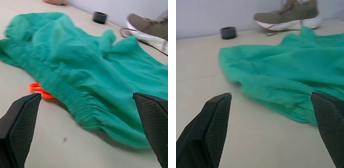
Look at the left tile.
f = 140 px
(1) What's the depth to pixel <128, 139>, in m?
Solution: 0.145
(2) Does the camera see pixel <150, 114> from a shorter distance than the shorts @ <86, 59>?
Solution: Yes.
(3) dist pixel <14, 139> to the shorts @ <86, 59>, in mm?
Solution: 143
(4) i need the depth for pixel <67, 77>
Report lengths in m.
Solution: 0.173
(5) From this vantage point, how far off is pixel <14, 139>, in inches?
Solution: 2.3
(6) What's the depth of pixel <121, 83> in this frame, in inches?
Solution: 7.1
